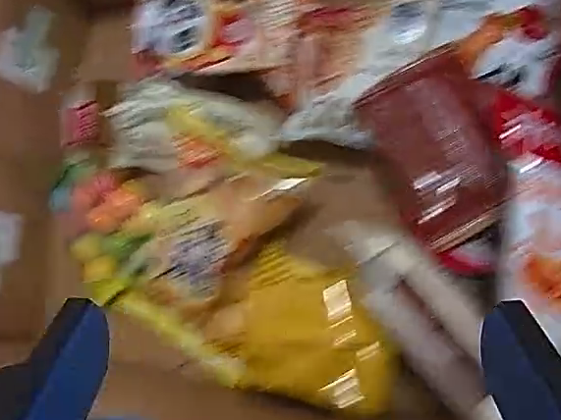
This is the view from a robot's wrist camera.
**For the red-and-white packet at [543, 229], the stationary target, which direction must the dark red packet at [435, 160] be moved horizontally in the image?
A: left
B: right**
B

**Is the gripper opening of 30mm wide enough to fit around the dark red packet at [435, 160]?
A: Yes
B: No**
B

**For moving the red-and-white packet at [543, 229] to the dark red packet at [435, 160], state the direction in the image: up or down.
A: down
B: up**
B

